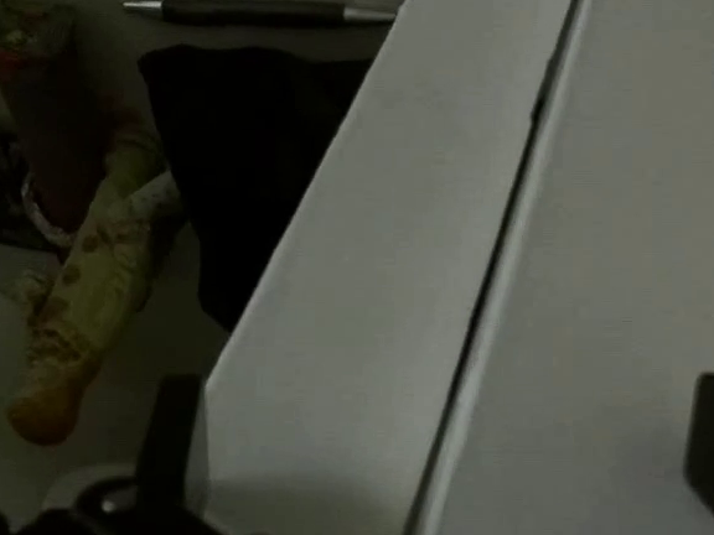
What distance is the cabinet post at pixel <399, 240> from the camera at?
~20.6 centimeters
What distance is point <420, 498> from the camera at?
~16.8 centimeters
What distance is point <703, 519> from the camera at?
~16.7 centimeters
